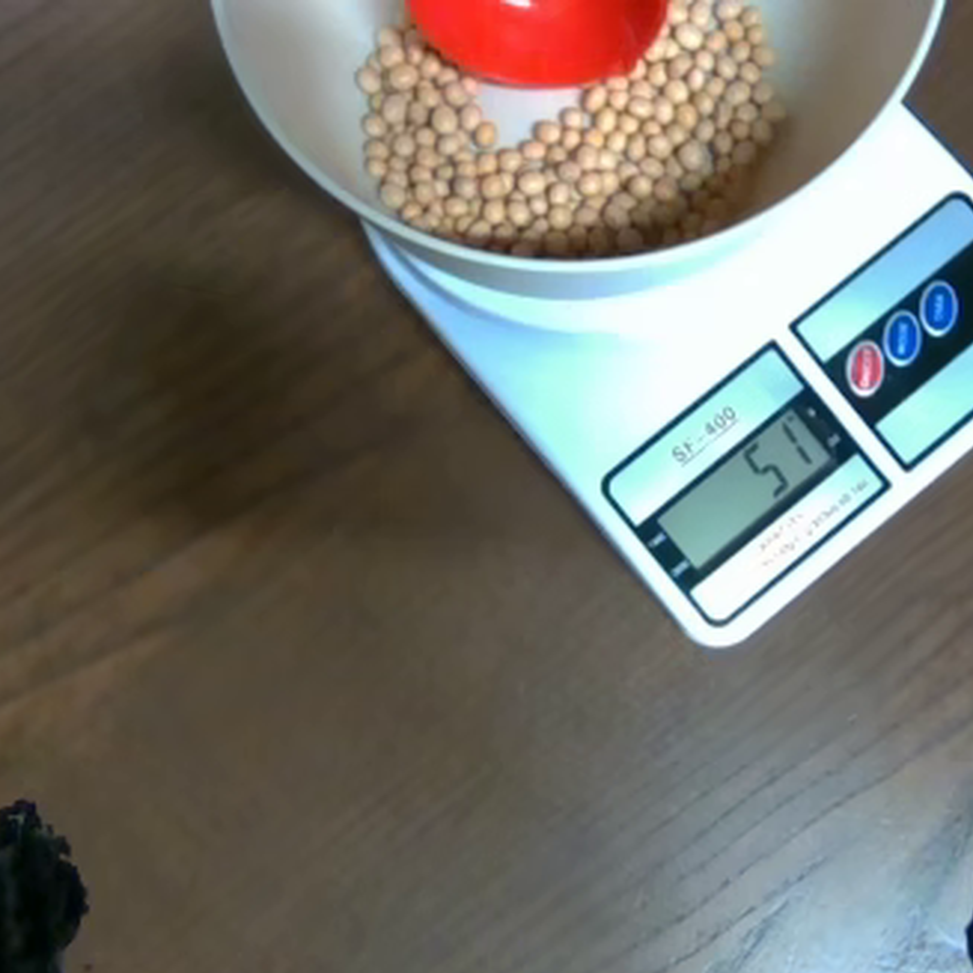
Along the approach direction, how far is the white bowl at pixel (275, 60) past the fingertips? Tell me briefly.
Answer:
The white bowl at pixel (275, 60): 19.1 centimetres.
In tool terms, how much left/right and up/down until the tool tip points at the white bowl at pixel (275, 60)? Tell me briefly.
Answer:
Roughly 6.2 centimetres left and 7.3 centimetres up.
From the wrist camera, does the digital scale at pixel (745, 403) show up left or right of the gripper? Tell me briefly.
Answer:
Looks like right.
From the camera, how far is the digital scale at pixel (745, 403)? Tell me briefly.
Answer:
The depth is 28.6 centimetres.
